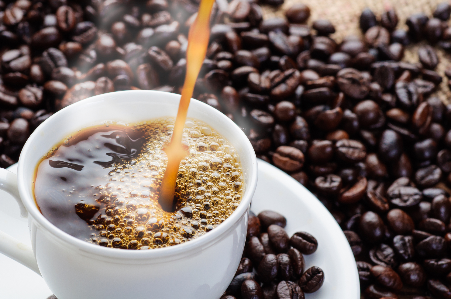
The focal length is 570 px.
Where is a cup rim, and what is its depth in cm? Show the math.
Position in the image: (140, 253)
Endpoints: (19, 190), (255, 181)
Size in the image = sqrt((255 - 19)^2 + (190 - 181)^2) = 236 px
Actual size ≈ 7.6 cm
Depth = focal length * actual size / size in the image = 570 * 7.6 / 236 = 18.4 cm
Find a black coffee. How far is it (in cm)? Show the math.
Position in the image: (131, 180)
Endpoints: (34, 189), (241, 180)
Size in the image = sqrt((241 - 34)^2 + (189 - 180)^2) = 207 px
Actual size ≈ 7.7 cm
Depth = focal length * actual size / size in the image = 570 * 7.7 / 207 = 21.2 cm
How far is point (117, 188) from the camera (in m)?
0.211
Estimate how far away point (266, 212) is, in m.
0.275
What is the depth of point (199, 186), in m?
0.218
